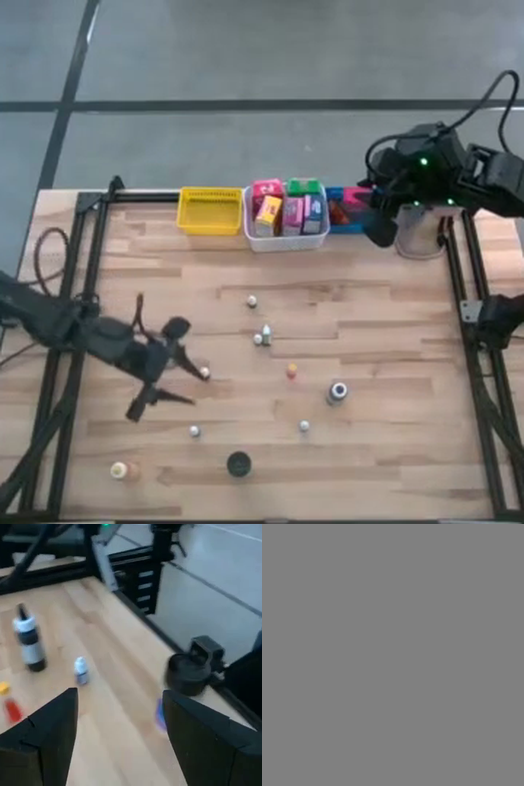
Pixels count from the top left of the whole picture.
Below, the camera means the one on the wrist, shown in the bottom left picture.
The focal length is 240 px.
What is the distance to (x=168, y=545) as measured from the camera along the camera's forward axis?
2.416 ft

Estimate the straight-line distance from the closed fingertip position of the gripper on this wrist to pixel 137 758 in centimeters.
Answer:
20.4

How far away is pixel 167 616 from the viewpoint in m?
2.102

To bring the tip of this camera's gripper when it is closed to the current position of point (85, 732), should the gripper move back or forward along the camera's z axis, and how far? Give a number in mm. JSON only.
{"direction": "forward", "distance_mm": 195}

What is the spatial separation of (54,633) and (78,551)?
1.323ft

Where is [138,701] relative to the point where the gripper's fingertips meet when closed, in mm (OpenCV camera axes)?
(15, 48, 240)

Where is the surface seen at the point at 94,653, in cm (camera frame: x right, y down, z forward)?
(-6.6, -0.2, 42.3)

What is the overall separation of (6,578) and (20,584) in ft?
0.120

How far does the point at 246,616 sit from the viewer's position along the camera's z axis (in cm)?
216.6

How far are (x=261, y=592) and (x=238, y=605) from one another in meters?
0.340

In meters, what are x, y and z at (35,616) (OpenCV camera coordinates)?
(-0.211, -0.084, 0.499)

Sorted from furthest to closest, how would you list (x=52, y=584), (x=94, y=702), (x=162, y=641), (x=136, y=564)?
(x=136, y=564)
(x=52, y=584)
(x=162, y=641)
(x=94, y=702)

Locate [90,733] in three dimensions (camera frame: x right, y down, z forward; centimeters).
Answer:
(-5.3, 10.3, 30.3)

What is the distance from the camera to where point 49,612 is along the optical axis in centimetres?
51.5

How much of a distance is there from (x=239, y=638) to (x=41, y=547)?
1.724 metres

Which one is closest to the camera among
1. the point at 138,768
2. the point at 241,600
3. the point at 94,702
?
the point at 138,768

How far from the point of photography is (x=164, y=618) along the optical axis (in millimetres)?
2079

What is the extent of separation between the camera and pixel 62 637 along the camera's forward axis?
452mm

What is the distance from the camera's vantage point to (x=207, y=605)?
2280 millimetres

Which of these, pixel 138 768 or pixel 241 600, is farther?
pixel 241 600

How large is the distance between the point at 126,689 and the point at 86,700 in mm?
64

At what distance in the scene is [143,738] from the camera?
1.005ft

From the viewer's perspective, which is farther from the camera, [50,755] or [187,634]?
[187,634]

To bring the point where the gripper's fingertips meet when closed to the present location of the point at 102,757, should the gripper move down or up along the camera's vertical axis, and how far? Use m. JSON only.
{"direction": "down", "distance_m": 0.104}

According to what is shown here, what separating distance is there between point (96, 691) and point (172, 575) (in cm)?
260.1

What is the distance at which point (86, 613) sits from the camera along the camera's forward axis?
1.716 ft

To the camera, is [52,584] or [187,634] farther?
[187,634]
